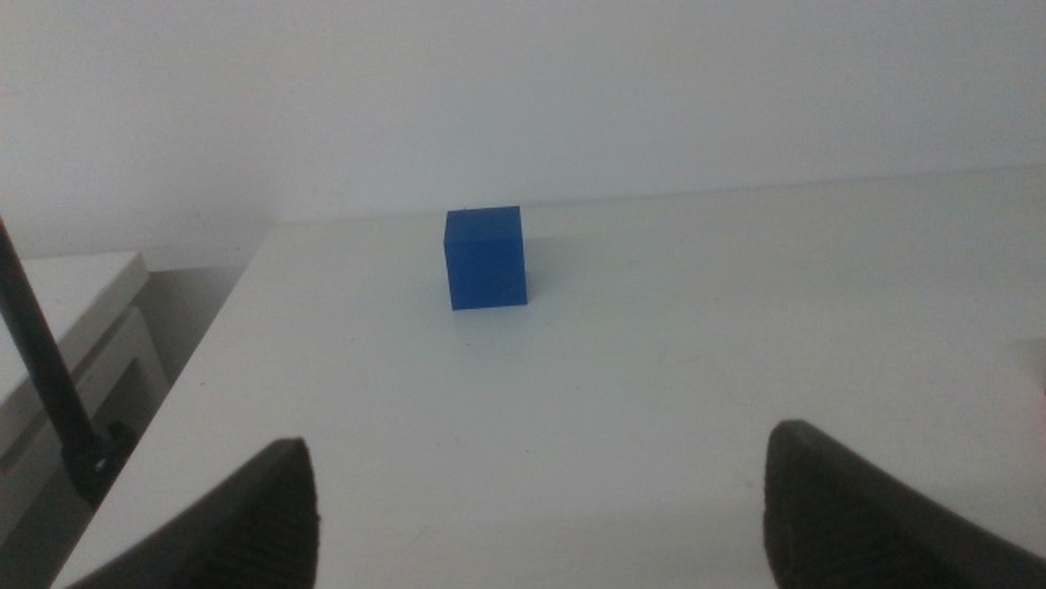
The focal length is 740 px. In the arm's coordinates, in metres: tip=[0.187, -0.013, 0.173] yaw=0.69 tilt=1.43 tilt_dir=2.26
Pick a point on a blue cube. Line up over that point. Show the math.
Blue cube: at (486, 257)
Spot straight below the gripper: below the image
Offset right in the image: about -0.031 m
Offset up in the image: about 0.336 m
Image right, in the arm's axes = (cos(yaw), sin(yaw)) = (cos(0.69), sin(0.69)) = (0.771, 0.637)
Image up, in the arm's axes = (-sin(yaw), cos(yaw)) = (-0.637, 0.771)
Move = offset right * image right + offset up * image up = -0.031 * (0.771, 0.637) + 0.336 * (-0.637, 0.771) = (-0.238, 0.239) m
Goal = tip + move = (0.187, -0.013) + (-0.238, 0.239) = (-0.051, 0.226) m
Distance to move = sqrt((-0.238)^2 + 0.239^2) = 0.337 m
Lined up before moving (within 0.02 m)? 0.337 >= 0.02, so no
